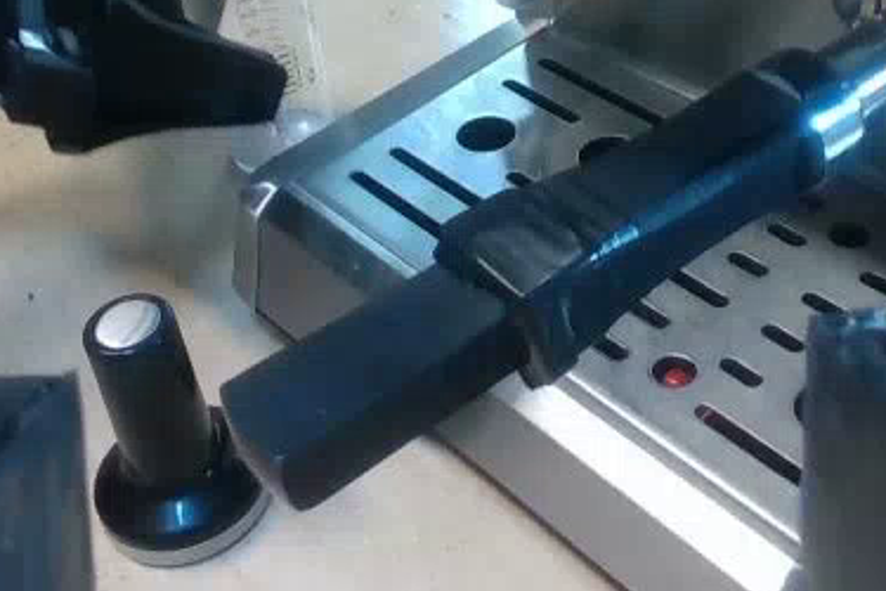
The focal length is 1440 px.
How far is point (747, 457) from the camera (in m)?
0.34
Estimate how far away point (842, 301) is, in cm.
37.3
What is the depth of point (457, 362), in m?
0.24
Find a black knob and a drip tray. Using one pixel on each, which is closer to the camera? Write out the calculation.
Black knob: pixel (173, 490), depth ≈ 40.3 cm
Drip tray: pixel (662, 459), depth ≈ 34.2 cm
Depths: 34.2 < 40.3
Closer: drip tray
